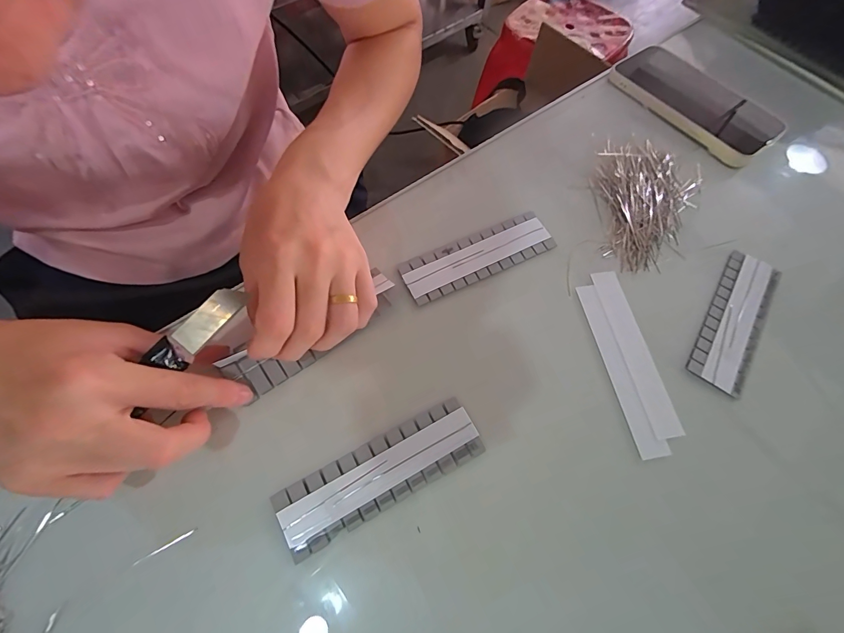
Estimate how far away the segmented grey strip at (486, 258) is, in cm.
30.1
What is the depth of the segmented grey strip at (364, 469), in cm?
23.4
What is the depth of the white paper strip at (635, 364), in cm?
27.7
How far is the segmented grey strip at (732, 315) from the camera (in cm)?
29.1
